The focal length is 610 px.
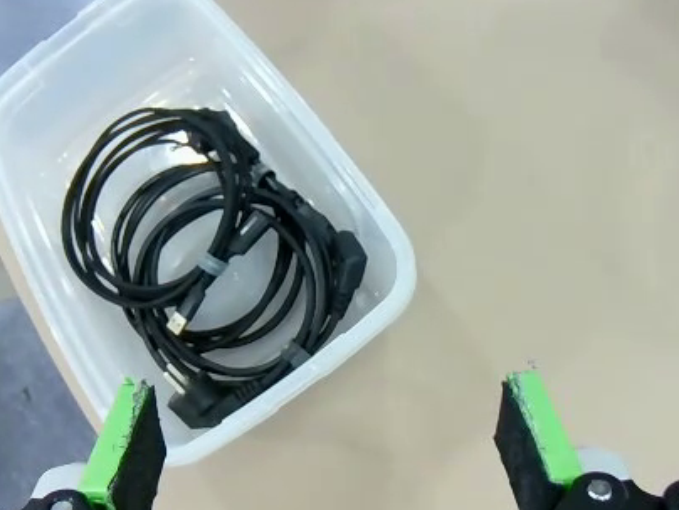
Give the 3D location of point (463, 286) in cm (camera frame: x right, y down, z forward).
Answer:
(9.1, 2.4, 44.5)

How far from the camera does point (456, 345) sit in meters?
0.434

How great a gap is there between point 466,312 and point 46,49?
38.6 centimetres

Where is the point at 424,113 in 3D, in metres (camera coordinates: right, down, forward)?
(0.070, -0.115, 0.488)

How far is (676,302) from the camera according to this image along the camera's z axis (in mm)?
419

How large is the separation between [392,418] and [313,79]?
0.287 m

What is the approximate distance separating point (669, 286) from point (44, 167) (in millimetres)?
522

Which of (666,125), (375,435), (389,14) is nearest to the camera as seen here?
(375,435)

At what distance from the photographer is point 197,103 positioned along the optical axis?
0.513 m

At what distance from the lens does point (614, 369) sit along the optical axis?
0.413m

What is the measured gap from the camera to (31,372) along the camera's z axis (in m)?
1.425

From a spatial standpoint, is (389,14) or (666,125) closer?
(666,125)

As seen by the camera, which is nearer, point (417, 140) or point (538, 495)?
point (538, 495)

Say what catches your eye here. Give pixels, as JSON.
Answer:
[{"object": "clear plastic bin", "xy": [32, 105]}]

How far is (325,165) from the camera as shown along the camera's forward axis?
0.383 m

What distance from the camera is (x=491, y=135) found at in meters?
0.475

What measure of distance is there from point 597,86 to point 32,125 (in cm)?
47.9

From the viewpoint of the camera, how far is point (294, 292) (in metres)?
0.430
